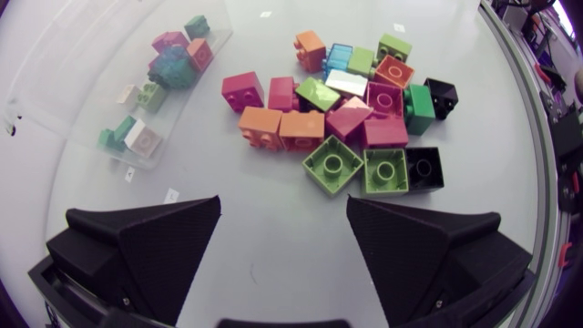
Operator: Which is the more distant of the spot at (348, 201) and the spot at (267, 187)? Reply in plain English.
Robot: The farther one is the spot at (267, 187).
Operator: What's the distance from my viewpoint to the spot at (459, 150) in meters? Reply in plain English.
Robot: I'd say 0.141 m.
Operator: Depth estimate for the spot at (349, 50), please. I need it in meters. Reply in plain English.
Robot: The spot at (349, 50) sits about 0.168 m away.
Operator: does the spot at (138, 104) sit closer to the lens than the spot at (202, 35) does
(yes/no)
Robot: yes
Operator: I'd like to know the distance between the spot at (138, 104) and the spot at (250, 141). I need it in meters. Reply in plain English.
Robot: They're about 0.113 m apart.
